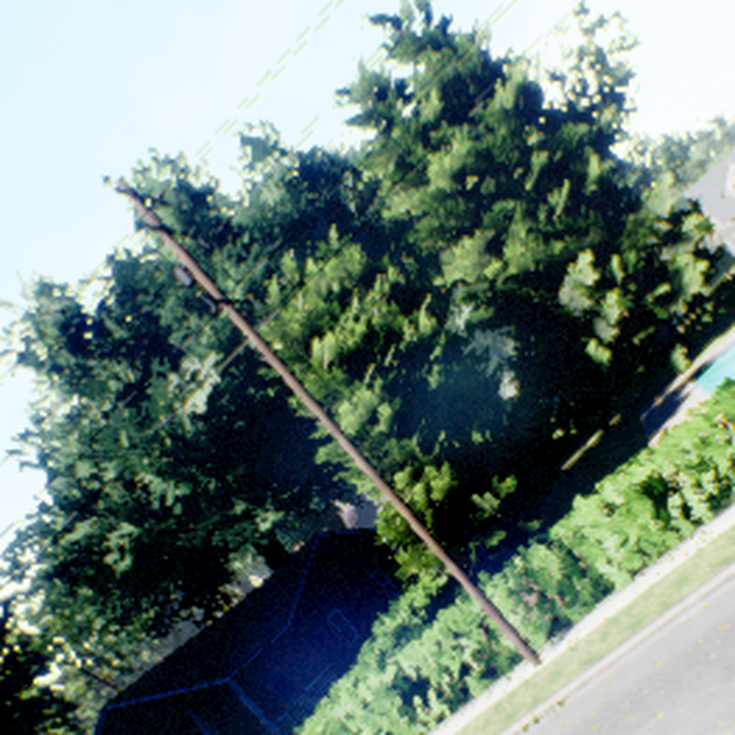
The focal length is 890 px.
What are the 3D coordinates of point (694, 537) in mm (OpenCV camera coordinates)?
(5988, 3134, 15746)

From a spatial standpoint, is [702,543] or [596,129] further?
[596,129]

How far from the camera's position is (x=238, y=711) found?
37.7 m

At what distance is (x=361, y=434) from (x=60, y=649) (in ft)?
180

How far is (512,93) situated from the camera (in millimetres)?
48321

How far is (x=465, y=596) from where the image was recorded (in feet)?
58.0

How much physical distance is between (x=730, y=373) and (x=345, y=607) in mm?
21230

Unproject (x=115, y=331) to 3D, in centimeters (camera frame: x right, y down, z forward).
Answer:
(-1309, -155, 4878)

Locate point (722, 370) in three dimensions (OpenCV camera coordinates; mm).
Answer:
(16858, 286, 42057)

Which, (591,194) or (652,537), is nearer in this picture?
(652,537)

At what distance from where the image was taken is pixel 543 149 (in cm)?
4990

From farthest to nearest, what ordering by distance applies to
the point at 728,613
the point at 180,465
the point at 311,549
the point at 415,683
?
the point at 180,465, the point at 311,549, the point at 415,683, the point at 728,613

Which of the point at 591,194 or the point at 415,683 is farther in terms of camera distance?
the point at 591,194

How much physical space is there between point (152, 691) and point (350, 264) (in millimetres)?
21821

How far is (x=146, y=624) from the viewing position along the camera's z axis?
174 ft

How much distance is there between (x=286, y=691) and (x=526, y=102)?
3413 centimetres

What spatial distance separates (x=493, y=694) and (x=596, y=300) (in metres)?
33.9

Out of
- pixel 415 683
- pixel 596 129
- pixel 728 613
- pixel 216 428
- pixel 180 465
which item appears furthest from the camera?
pixel 596 129

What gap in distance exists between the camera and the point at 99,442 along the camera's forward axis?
50420mm

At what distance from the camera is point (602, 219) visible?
165ft

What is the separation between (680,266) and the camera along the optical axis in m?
45.3

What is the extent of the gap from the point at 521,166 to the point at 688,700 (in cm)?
4218

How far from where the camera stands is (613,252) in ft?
161
